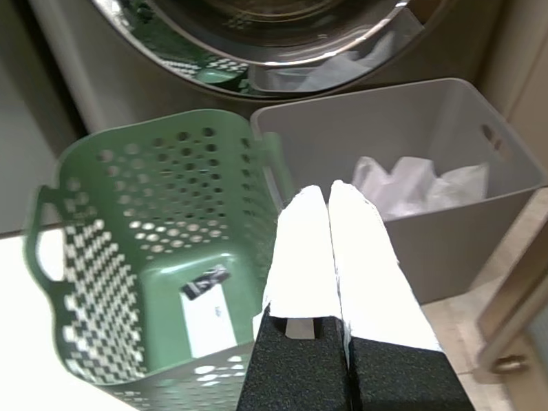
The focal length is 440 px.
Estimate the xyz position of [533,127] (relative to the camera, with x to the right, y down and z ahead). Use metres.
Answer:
(0.476, -0.144, 0.796)

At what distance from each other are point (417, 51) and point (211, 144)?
0.35m

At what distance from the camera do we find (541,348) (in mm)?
588

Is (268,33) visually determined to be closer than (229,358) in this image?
No

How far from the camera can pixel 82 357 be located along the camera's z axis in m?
0.50

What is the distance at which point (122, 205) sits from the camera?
740 mm

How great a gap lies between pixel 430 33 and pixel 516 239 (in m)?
0.45

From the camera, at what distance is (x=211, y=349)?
748mm

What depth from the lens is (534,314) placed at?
19.65 inches

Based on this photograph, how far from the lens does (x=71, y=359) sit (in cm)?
47.1

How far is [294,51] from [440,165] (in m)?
0.35

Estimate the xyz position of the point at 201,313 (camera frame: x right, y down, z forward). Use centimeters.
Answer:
(-13.0, 19.3, 79.2)

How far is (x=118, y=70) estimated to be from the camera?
0.67m

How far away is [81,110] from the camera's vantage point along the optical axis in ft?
2.44

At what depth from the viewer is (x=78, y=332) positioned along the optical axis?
0.52m

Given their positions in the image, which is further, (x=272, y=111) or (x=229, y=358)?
(x=272, y=111)

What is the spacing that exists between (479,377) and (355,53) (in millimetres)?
546

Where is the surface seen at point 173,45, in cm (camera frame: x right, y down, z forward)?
(-14.2, -22.5, 63.3)

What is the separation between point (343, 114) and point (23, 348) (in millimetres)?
675

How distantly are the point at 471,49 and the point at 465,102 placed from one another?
8.3cm

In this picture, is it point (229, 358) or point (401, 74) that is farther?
point (401, 74)
